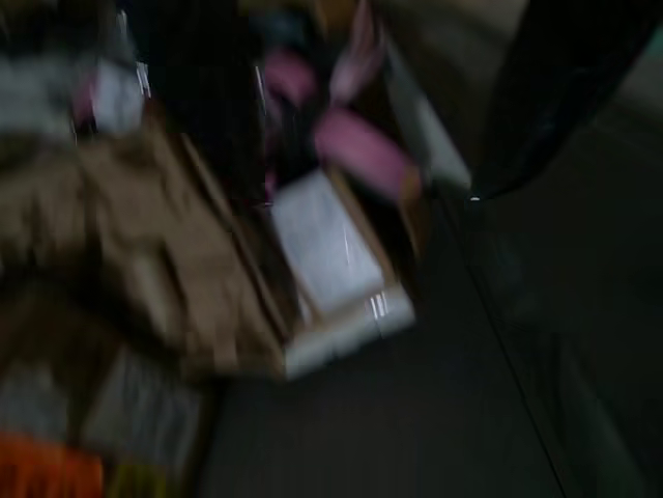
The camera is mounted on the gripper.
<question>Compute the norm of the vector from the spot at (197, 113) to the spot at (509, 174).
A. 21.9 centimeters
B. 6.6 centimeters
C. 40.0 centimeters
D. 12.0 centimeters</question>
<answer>B</answer>
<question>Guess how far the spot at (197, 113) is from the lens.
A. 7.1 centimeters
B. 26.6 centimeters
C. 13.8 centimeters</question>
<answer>A</answer>
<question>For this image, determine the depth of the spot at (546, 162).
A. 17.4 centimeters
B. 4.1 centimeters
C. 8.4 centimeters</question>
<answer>C</answer>
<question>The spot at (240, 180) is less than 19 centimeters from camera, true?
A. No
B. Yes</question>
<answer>B</answer>
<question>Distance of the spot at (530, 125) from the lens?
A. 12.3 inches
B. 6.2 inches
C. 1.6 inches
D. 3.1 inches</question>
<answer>D</answer>
